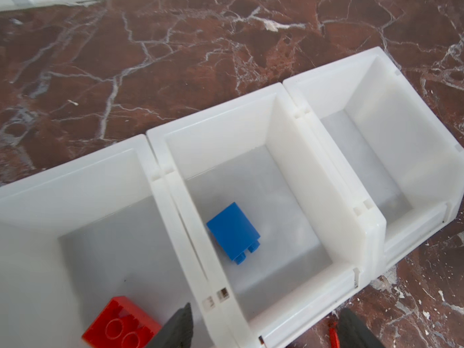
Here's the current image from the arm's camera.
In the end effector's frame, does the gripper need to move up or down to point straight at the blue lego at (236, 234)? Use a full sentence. In the gripper's own frame, the vertical direction toward the blue lego at (236, 234) is down.
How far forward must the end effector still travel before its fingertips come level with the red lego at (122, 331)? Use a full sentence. Depth-wise, along the approach, the red lego at (122, 331) lies in front of the fingers by 0.050 m.
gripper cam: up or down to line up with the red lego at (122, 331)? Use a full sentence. Going by the hand-eye camera, the hand must shift toward the red lego at (122, 331) down.
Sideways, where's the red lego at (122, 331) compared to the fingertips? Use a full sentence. The left/right gap between the gripper fingers and the red lego at (122, 331) measures 0.108 m left.
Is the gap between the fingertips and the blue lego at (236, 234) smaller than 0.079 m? No
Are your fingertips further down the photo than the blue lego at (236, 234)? Yes.
